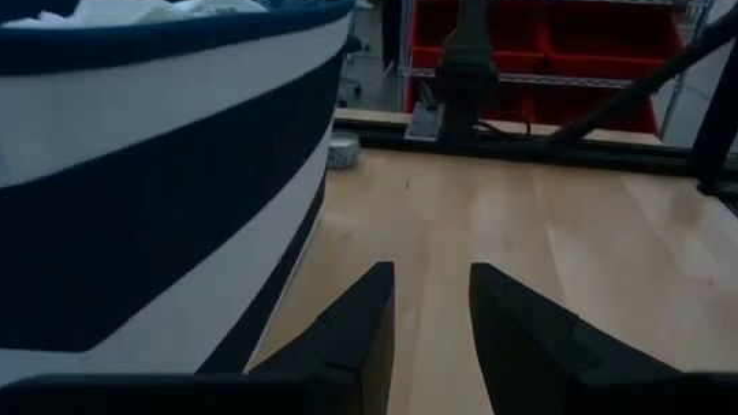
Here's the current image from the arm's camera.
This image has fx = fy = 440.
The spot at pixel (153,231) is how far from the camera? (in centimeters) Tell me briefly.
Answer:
Its depth is about 15.6 centimetres.
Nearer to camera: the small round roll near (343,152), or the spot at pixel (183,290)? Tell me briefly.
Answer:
The spot at pixel (183,290), I think.
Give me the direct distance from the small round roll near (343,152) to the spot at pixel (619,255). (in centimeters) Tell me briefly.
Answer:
Approximately 36.7 centimetres.
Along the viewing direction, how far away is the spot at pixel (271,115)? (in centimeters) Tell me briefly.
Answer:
That's 20.8 centimetres.
